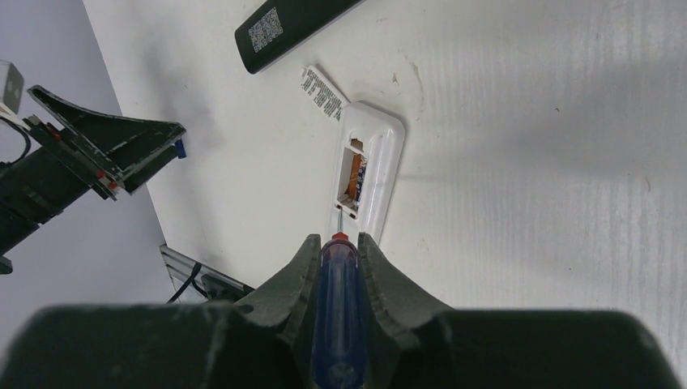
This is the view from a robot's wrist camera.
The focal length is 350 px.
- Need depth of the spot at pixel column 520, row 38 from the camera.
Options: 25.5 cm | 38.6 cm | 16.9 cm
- 16.9 cm
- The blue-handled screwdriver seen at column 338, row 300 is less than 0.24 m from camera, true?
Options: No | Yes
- Yes
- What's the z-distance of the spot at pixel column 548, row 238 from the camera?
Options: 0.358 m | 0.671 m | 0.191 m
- 0.191 m
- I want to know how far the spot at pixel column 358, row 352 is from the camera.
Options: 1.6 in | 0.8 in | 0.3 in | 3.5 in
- 3.5 in
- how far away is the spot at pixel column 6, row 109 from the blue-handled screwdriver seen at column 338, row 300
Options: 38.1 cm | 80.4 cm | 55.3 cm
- 38.1 cm
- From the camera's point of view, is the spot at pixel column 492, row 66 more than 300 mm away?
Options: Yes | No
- No
